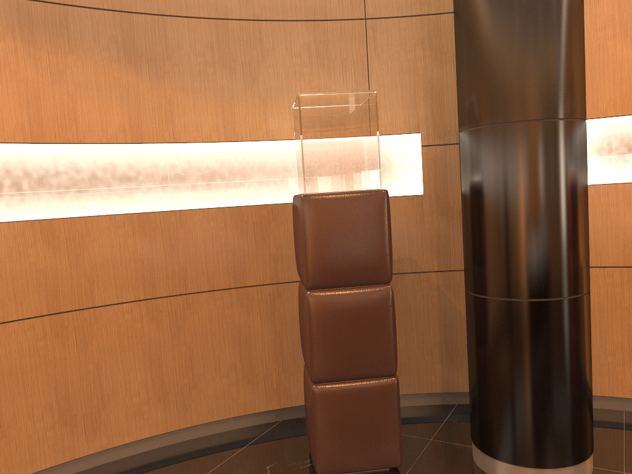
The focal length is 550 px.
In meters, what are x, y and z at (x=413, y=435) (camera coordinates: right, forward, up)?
(0.59, 3.32, -1.21)

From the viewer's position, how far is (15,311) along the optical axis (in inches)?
112

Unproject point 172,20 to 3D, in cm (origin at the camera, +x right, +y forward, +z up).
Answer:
(-85, 325, 129)

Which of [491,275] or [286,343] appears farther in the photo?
[286,343]

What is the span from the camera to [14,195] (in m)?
2.84

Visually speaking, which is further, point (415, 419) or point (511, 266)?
point (415, 419)

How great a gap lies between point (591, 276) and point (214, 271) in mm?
2367

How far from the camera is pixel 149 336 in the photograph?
326cm

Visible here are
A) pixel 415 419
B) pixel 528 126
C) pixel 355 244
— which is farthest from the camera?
pixel 415 419

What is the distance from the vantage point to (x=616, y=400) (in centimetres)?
351

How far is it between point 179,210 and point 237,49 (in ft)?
3.48

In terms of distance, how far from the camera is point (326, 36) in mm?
3506

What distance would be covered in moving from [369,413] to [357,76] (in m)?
2.08

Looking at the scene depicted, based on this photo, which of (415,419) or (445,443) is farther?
(415,419)

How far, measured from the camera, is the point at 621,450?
9.79ft

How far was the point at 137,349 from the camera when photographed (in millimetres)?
3229

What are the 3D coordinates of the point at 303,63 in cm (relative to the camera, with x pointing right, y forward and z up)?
(-8, 350, 111)

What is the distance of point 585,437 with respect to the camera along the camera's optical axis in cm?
269

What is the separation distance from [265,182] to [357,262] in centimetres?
102

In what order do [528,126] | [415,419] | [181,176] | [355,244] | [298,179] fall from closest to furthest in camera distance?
[528,126]
[355,244]
[298,179]
[181,176]
[415,419]

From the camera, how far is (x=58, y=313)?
9.80ft

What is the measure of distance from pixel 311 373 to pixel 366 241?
0.73 meters

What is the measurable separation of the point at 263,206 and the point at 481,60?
1.57 meters
